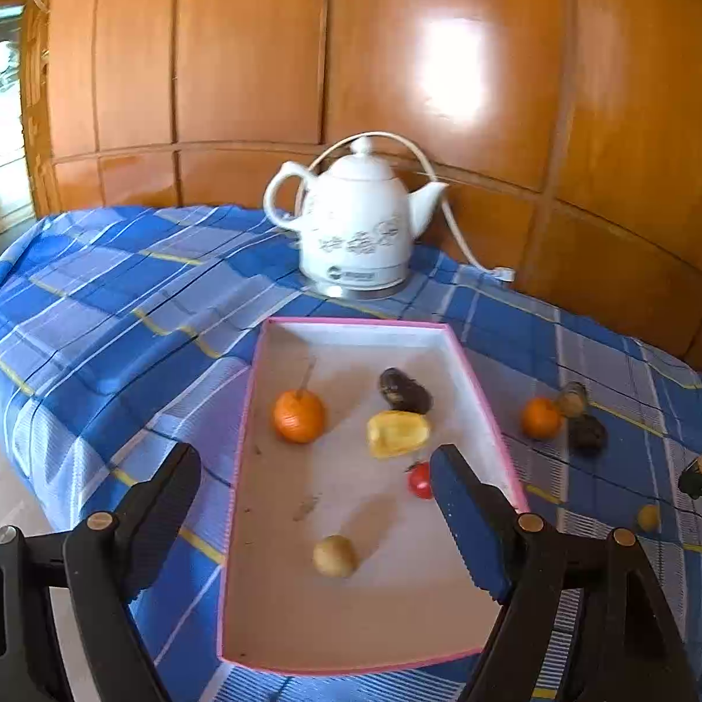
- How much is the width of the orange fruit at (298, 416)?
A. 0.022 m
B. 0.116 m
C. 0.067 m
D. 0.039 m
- D. 0.039 m
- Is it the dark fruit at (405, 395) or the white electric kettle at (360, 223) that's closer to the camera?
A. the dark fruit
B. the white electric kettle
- A. the dark fruit
